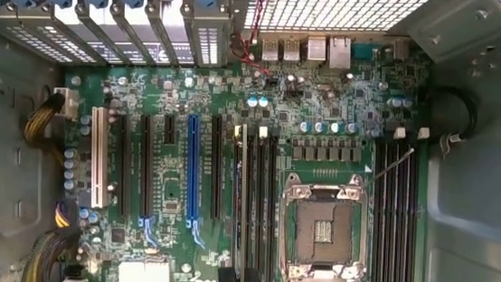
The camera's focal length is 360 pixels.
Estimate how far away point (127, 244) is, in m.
0.319
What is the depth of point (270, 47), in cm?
29.3
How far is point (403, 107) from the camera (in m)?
0.305
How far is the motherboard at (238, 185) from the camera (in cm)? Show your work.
True size ~ 31.6 cm
Edge pixels: (64, 183), (425, 188)
Size in pixels = sqrt((425 - 64)**2 + (188 - 183)**2) = 361 px
Distance = focal length * true size / size in pixels = 360 * 31.6 / 361 = 31.5 cm
